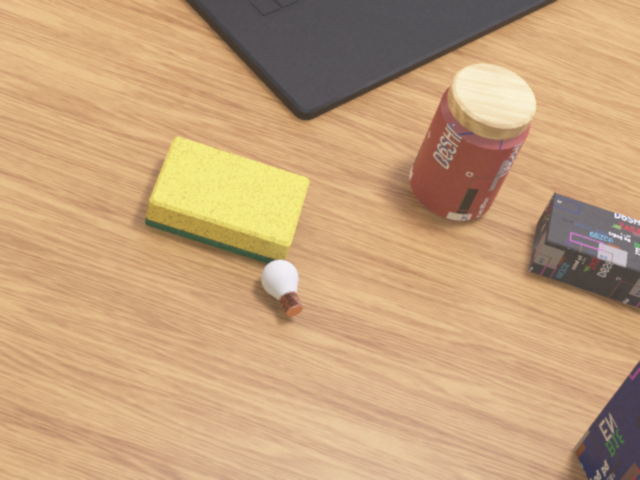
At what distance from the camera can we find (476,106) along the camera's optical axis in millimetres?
903

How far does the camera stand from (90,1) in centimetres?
102.7

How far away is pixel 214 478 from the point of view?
2.665 feet

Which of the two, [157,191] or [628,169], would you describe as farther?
[628,169]

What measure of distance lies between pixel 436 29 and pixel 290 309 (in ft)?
1.007

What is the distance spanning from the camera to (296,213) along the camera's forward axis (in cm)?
91.3

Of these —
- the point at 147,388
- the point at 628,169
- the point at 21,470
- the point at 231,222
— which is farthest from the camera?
the point at 628,169

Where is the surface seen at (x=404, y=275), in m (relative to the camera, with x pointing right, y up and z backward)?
(0.057, -0.024, -0.937)

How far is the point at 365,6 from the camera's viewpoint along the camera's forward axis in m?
1.074

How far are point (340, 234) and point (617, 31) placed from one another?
0.348m

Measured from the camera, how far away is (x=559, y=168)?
1032mm

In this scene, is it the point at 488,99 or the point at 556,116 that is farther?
the point at 556,116

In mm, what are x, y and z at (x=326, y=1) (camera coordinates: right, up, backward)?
(5, 184, -1068)

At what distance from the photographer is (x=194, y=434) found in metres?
0.827

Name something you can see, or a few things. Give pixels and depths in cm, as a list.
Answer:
- bulb (282, 285): 88.4 cm

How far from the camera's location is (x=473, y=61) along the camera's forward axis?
108.2 cm

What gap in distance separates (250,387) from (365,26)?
0.336m

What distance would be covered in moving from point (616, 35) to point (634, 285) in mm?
278
